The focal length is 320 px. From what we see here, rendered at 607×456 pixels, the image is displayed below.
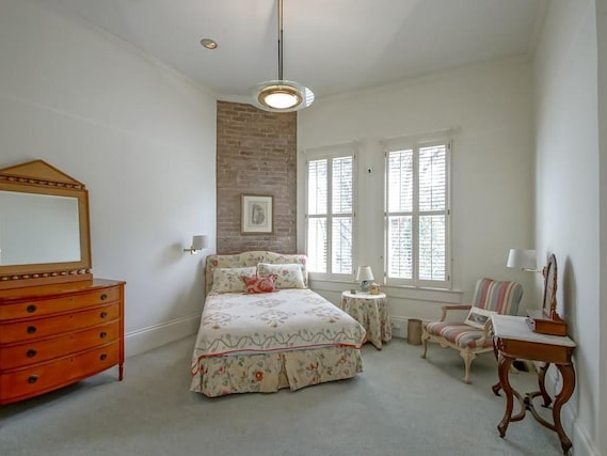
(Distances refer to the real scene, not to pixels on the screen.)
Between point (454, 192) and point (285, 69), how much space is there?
267 centimetres

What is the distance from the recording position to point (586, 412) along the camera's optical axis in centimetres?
187

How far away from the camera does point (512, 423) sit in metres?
2.33

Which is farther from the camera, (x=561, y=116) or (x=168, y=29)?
(x=168, y=29)

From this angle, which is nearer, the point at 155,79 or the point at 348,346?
the point at 348,346

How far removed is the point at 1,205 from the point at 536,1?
4.94m

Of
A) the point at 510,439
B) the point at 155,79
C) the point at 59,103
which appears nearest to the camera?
the point at 510,439

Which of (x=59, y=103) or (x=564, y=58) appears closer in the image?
(x=564, y=58)

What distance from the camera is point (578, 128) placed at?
2025 millimetres

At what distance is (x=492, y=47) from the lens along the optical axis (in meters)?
3.54

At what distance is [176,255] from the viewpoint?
4.34 m

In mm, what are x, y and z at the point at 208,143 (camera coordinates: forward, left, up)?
(4819, 1392, 1242)

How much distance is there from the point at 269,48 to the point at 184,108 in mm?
1508

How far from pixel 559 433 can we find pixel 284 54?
422 cm

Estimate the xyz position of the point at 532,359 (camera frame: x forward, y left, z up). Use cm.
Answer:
(206, -150, -86)

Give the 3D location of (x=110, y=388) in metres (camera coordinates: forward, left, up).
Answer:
(2.99, 1.74, -1.45)

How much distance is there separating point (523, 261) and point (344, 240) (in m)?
2.31

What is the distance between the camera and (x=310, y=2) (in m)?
2.91

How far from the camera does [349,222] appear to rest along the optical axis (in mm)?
4732

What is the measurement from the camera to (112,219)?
11.8 feet

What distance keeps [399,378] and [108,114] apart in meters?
4.07

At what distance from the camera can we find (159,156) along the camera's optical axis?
412cm

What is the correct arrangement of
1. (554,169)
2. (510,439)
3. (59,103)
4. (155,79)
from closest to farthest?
1. (510,439)
2. (554,169)
3. (59,103)
4. (155,79)
